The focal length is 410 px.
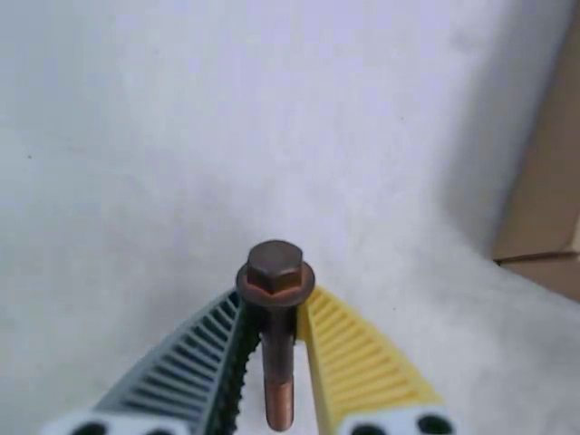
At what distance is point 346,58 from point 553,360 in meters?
0.150

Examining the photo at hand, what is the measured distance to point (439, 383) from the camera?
156 mm

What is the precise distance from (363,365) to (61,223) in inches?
5.01

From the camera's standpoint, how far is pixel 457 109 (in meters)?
0.180

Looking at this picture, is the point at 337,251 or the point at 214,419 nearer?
the point at 214,419

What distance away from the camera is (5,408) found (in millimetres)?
144

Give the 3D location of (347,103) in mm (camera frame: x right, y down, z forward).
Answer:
(25, -50, 177)

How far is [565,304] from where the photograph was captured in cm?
16.6

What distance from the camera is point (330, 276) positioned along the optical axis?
0.161 meters

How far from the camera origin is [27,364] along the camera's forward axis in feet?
0.482

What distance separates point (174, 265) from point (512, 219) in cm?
13.2

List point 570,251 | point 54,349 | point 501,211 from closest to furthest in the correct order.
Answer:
1. point 570,251
2. point 54,349
3. point 501,211

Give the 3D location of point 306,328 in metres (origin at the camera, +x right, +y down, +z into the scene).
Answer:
(0.005, 0.029, 0.110)

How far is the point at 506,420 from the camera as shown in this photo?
155 mm

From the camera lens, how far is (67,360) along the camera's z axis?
14.8 centimetres

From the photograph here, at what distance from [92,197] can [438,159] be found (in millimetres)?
142

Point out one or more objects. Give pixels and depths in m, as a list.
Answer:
- copper bolt [275,272]: 0.106 m

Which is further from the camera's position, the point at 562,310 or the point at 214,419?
the point at 562,310
